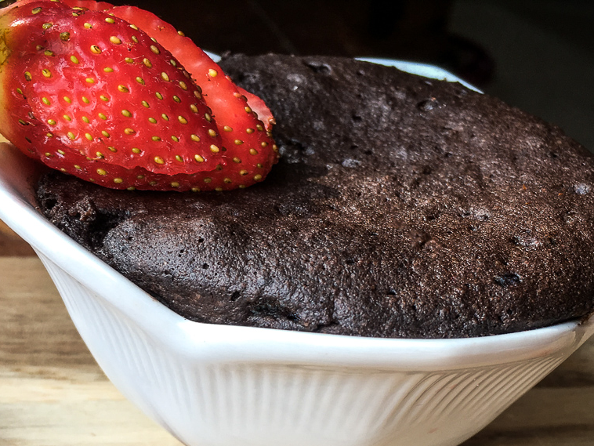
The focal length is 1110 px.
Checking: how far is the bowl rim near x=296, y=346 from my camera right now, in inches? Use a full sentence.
From where the picture was taken, the bowl rim near x=296, y=346 is about 6.1 inches away.
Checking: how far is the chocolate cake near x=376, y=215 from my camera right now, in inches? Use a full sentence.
From where the picture was taken, the chocolate cake near x=376, y=215 is about 7.1 inches away.
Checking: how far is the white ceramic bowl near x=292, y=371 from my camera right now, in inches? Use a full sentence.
From where the picture was taken, the white ceramic bowl near x=292, y=371 is about 6.4 inches away.
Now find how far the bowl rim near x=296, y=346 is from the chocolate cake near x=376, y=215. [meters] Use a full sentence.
Measured in 3D, the distance from the chocolate cake near x=376, y=215 to the bowl rim near x=296, y=346 is 0.036 meters.
